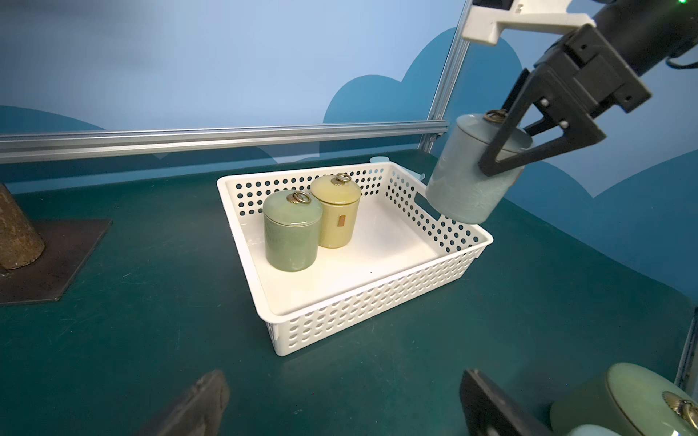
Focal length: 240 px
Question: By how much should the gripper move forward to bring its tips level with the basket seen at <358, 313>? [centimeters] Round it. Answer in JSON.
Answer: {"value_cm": 16}

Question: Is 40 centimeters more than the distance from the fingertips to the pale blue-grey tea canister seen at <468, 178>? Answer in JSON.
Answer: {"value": true}

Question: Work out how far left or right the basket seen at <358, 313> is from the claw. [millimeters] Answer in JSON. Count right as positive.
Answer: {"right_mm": 17}

